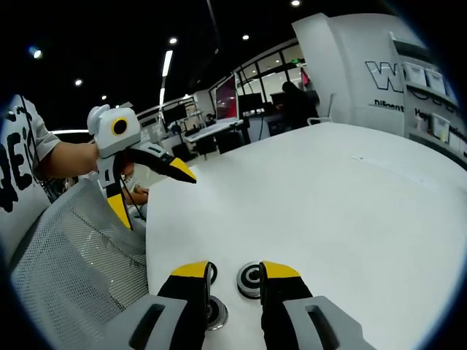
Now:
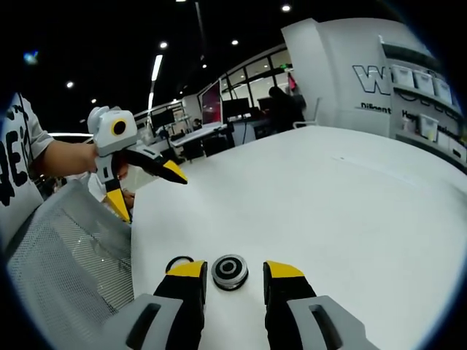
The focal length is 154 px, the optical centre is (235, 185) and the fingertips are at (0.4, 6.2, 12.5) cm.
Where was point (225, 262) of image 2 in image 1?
[251, 270]
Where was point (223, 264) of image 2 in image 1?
[250, 271]
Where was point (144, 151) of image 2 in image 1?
[149, 149]
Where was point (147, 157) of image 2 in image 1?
[153, 155]
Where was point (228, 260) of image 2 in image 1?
[254, 268]
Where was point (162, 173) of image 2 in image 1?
[169, 172]
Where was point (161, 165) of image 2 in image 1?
[168, 164]
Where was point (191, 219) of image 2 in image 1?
[206, 219]
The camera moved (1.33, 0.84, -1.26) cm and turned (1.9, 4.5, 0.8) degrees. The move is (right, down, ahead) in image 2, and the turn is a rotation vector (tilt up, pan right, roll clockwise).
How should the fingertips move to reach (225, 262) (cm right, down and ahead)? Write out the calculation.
Match in image 1: (251, 270)
Lens distortion: too large to triangulate
Estimated depth ≈ 16.3 cm
Right of the camera ≈ -1.2 cm
Down from the camera ≈ 9.0 cm
Offset = (right, down, depth) - fingertips = (-1.2, 9.0, 16.3) - (0.4, 6.2, 12.5) = (-1.6, 2.8, 3.8) cm
Between the fingers? no
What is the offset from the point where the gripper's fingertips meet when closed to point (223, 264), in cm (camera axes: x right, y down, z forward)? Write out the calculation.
Match in image 1: (250, 271)
Lens distortion: too large to triangulate
Estimated depth ≈ 16.1 cm
Right of the camera ≈ -1.3 cm
Down from the camera ≈ 9.1 cm
Offset = (right, down, depth) - fingertips = (-1.3, 9.1, 16.1) - (0.4, 6.2, 12.5) = (-1.7, 2.9, 3.6) cm
Between the fingers? no
